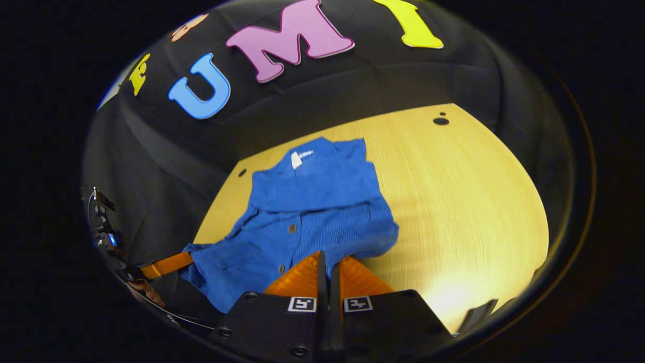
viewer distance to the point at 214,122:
23 inches.
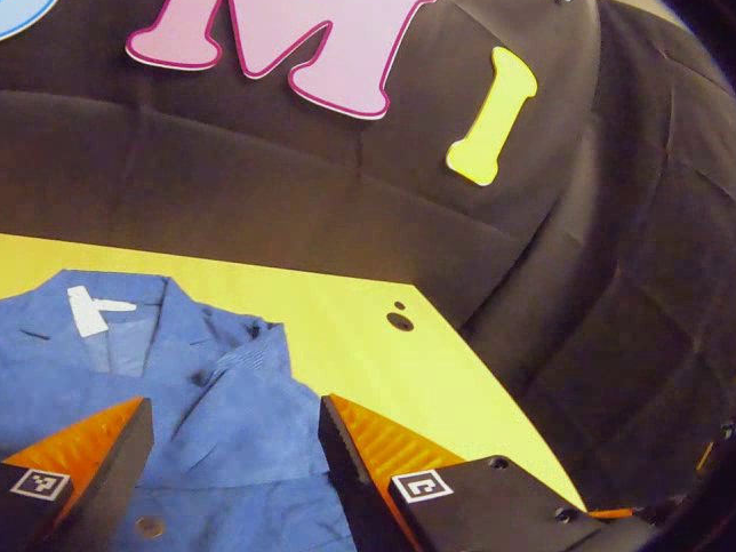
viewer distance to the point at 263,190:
19 inches.
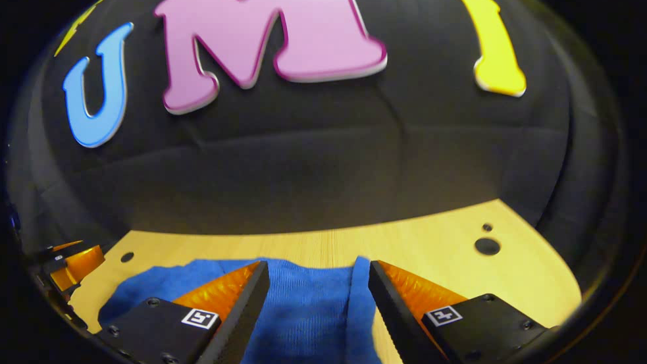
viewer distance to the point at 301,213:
16 inches.
